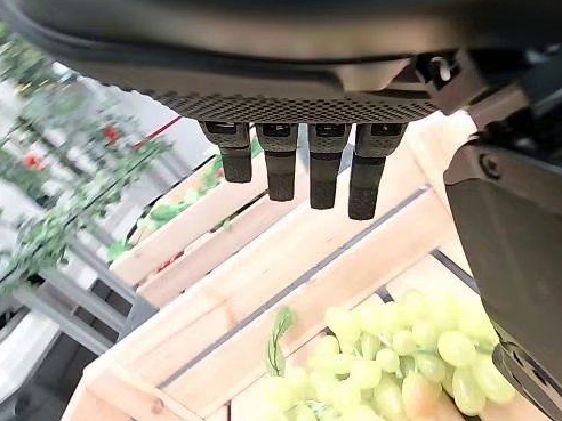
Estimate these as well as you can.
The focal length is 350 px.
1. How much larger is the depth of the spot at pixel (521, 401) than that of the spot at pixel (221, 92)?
Around 11.9 cm, I think.
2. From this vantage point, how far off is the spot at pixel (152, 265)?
I'd estimate 69.4 cm.
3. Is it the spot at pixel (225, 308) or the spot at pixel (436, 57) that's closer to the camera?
The nearer one is the spot at pixel (436, 57).
